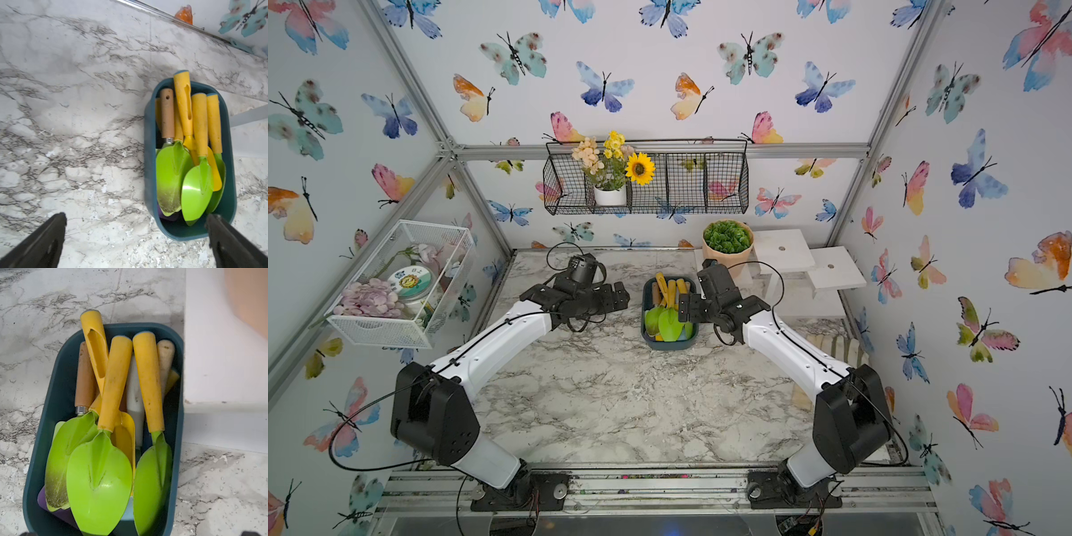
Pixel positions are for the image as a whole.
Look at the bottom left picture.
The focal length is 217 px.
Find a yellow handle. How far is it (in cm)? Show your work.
Location: (116, 382)
Edge pixels: (104, 430), (124, 336)
Apparent span = √((124 − 104)² + (430 − 336)²) = 96 px
Actual span ≈ 9.9 cm
Depth = focal length × actual span / apparent span = 217 × 9.9 / 96 = 22.4 cm
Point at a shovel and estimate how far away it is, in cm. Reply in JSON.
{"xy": [99, 479], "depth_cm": 20.8}
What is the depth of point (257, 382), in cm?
11.3
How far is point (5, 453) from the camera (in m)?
0.337
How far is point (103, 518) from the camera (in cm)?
21.1
